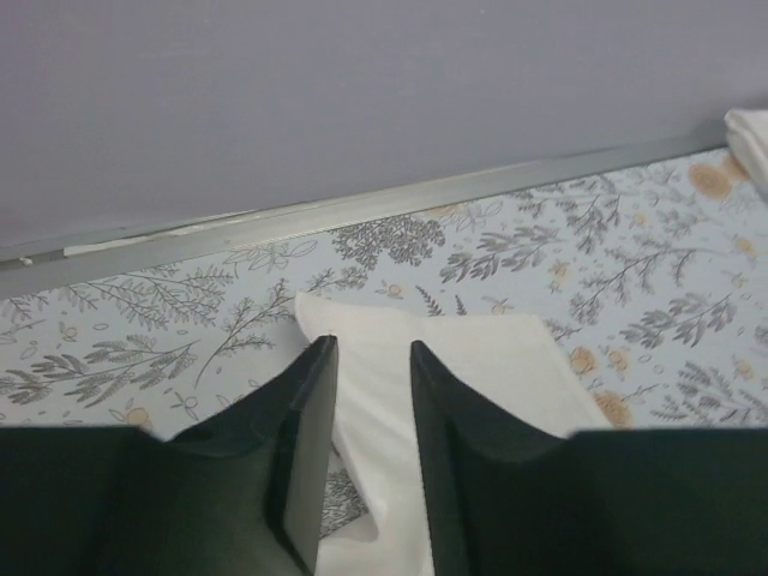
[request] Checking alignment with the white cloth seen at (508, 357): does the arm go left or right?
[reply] right
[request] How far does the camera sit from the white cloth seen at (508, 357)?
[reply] roughly 0.312 m
